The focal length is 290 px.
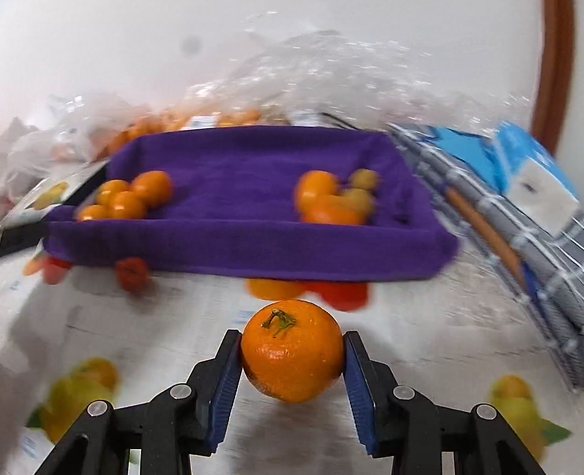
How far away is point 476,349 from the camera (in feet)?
0.452

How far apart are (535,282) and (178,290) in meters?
0.252

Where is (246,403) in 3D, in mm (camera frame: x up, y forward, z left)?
(-80, 121, 22)

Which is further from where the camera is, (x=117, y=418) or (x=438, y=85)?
(x=438, y=85)

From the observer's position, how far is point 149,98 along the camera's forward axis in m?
0.460

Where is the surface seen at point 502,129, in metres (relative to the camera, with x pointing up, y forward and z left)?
(0.153, 0.285, -0.279)

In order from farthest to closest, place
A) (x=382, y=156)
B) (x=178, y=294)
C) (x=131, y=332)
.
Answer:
(x=382, y=156), (x=178, y=294), (x=131, y=332)

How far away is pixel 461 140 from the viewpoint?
30.8 cm

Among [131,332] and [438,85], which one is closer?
[131,332]

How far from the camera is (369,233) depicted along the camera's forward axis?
16.8 cm

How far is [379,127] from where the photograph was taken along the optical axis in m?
0.366

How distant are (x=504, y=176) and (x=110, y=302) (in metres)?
0.385

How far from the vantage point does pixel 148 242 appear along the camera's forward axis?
0.178 m

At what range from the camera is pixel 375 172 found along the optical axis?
0.911 feet

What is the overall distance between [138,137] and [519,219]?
0.438 m

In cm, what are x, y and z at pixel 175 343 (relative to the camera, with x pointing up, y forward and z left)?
(-6.0, 14.6, 6.8)

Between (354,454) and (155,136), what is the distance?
0.396 metres

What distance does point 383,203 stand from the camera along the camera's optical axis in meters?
0.234

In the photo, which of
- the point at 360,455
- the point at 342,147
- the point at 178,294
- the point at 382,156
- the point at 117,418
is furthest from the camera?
the point at 342,147

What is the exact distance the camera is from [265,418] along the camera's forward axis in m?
0.114

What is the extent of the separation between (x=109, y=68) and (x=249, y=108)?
340 millimetres

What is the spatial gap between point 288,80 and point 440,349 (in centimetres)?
42.5

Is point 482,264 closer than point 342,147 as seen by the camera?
Yes
